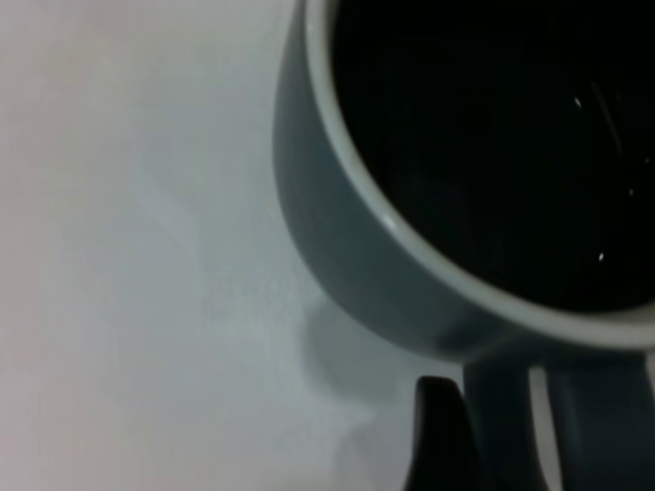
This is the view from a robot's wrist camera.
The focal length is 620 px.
depth from camera for the surface at x=141, y=214
(Unit: mm) Use a full sentence.
From where the picture was taken, the surface at x=141, y=214 is about 186 millimeters away.
Give me the depth of the surface at x=67, y=415. (Unit: mm) Use a full sentence.
The surface at x=67, y=415 has a depth from the camera of 179 millimeters.
Give me the depth of the surface at x=200, y=460. (Unit: mm) Use a full sentence.
From where the picture was taken, the surface at x=200, y=460 is about 180 millimeters away.
How far is the surface at x=141, y=214 away from the surface at x=169, y=55? (Unit: mm) Use a full sentence.
In the real scene, the surface at x=141, y=214 and the surface at x=169, y=55 are separated by 49 millimeters, point to point.
